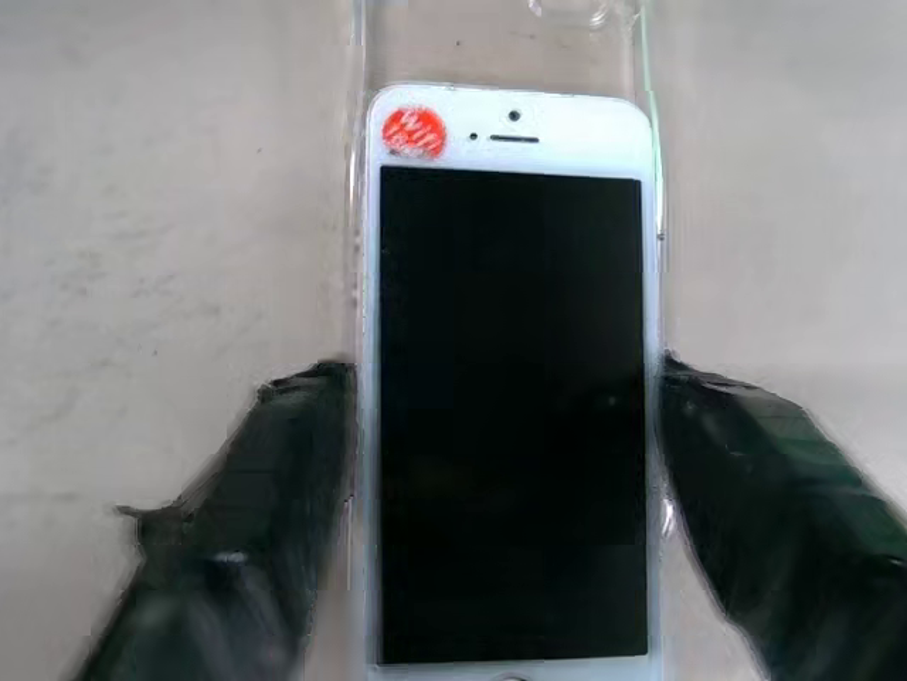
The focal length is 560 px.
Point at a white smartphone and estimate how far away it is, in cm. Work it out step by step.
Location: (512, 348)
Edges: (360, 383), (655, 381)
Apparent size = √((655 - 360)² + (383 - 381)²) = 295 px
True size ≈ 5.1 cm
Depth = focal length × true size / apparent size = 560 × 5.1 / 295 = 9.7 cm
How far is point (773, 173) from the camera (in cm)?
11.2
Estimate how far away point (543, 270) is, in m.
0.10
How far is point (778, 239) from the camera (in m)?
0.11
